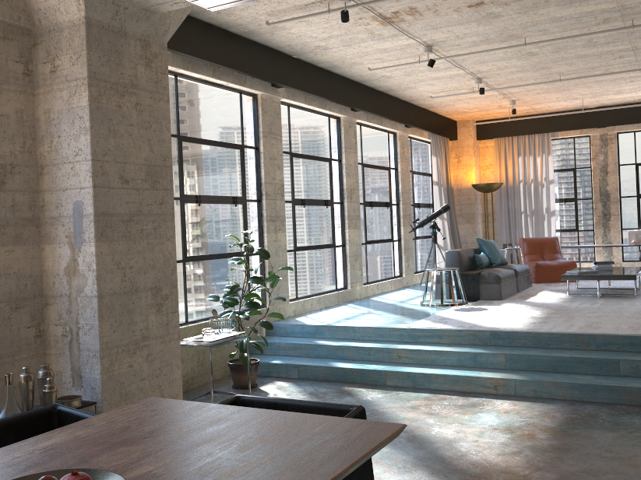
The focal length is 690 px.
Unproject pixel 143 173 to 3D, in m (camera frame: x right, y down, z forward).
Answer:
(-1.41, -0.53, 5.46)

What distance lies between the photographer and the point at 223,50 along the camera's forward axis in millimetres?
7106

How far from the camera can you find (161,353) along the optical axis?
18.3 feet

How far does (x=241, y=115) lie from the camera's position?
7.87m

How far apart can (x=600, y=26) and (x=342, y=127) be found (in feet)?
12.2

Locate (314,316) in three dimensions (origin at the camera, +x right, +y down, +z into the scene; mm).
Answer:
(-79, 939, 8518)

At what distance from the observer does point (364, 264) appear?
1078 cm

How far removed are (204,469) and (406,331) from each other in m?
5.16

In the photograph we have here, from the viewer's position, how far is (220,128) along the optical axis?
7499 millimetres

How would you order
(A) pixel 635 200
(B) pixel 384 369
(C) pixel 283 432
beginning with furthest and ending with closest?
(A) pixel 635 200 → (B) pixel 384 369 → (C) pixel 283 432

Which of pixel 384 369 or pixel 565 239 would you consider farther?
pixel 565 239

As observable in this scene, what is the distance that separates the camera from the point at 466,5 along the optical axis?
682 centimetres

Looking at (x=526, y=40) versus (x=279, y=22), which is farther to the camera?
(x=526, y=40)

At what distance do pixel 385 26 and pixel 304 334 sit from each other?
11.5 feet

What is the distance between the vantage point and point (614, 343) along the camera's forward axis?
6.33 meters

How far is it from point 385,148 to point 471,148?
335 cm

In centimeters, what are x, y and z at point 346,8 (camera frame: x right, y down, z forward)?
(25, -215, 642)

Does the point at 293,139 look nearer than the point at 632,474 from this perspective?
No

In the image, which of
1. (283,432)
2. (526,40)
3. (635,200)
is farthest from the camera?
(635,200)

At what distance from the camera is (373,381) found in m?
6.67

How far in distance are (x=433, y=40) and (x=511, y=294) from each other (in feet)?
12.6

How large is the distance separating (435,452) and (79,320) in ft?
8.94

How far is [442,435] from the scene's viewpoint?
16.5ft
